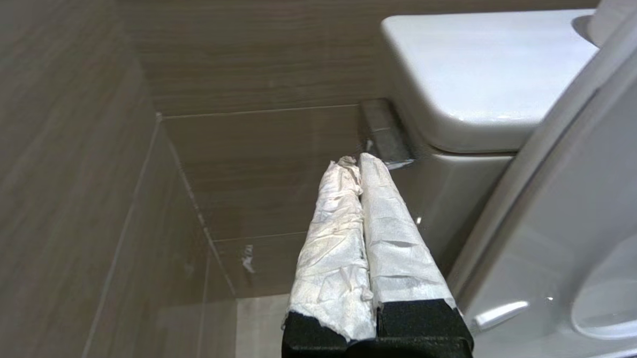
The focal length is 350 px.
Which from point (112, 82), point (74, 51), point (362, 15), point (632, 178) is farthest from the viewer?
point (362, 15)

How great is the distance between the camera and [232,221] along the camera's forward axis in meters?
0.675

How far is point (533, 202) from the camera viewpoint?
21.8 centimetres

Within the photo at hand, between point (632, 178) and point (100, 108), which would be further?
point (100, 108)

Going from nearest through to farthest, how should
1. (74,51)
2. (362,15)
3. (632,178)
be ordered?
(632,178), (74,51), (362,15)

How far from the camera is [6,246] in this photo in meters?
0.211

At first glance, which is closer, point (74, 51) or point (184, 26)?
point (74, 51)

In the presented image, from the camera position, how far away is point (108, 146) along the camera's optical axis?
34.3cm

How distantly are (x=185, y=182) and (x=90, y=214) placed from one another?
279mm

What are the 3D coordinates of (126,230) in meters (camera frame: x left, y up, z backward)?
(0.200, -0.054, -0.362)

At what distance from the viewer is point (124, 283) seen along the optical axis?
0.348 m

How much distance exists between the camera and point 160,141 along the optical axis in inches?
19.11

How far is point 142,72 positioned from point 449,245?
41.3 cm

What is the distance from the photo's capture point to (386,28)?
1.052ft

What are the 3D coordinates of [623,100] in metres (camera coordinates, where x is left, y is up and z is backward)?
(-0.159, 0.041, -0.179)

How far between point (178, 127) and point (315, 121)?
199mm

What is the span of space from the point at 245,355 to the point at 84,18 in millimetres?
751

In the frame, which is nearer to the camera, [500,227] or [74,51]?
[500,227]

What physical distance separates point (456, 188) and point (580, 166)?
0.248 feet

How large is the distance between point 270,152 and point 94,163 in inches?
10.88

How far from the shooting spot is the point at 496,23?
1.076 ft

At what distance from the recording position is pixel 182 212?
0.552 m

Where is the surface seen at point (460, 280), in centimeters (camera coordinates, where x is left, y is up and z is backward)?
(-11.5, -8.2, -27.7)
